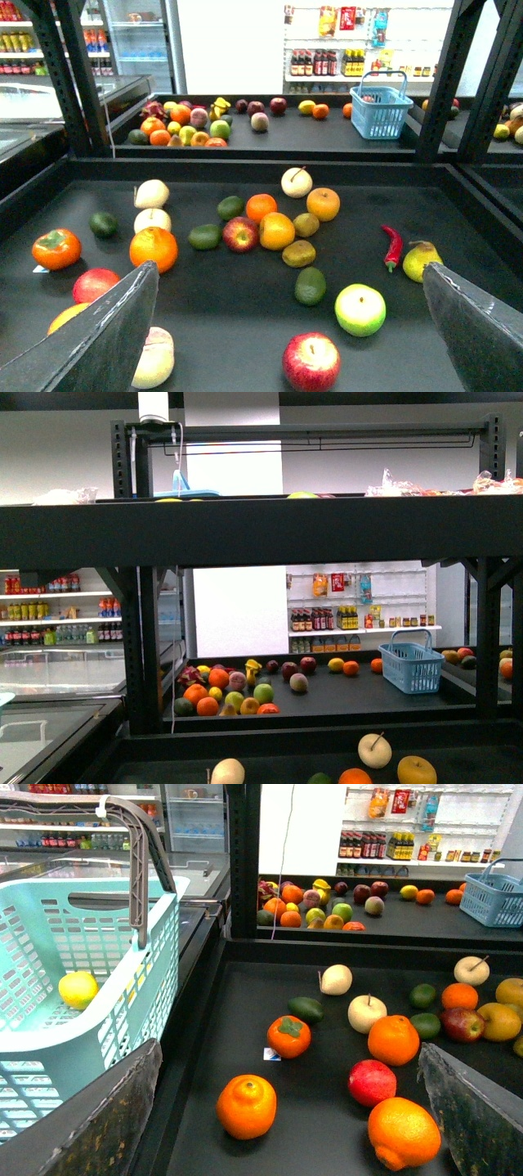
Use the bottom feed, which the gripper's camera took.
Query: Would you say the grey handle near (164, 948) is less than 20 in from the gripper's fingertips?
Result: Yes.
